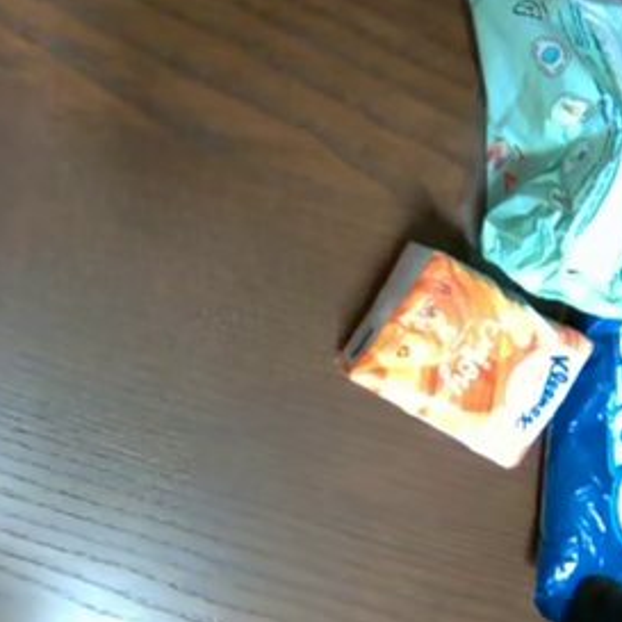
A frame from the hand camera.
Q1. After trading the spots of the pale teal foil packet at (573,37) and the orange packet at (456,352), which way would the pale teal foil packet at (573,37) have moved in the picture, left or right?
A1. left

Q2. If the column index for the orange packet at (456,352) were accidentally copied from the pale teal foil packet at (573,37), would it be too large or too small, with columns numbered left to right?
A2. too large

